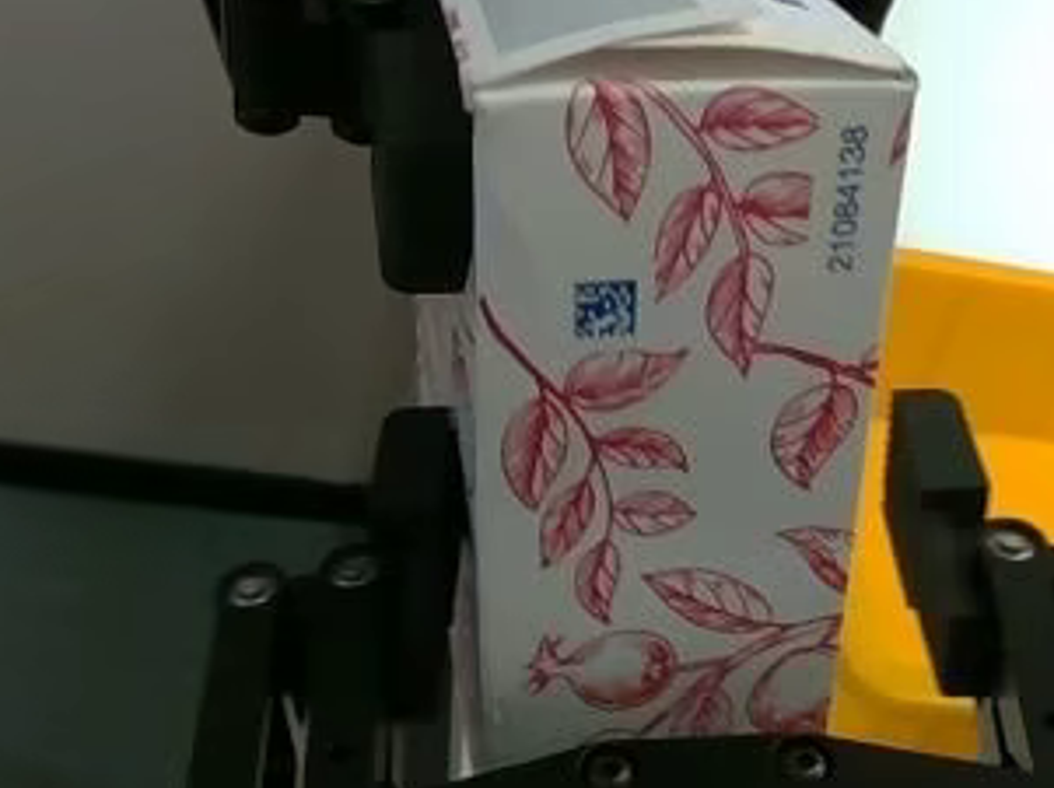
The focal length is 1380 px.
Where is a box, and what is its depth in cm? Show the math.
Position in the image: (677, 411)
Endpoints: (464, 316), (886, 286)
Size in the image = √((886 - 464)² + (316 - 286)²) = 423 px
Real size ≈ 3.8 cm
Distance from the camera = focal length · real size / size in the image = 1380 · 3.8 / 423 = 12.4 cm
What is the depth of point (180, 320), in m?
1.087
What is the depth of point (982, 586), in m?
0.152
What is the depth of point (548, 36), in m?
0.116
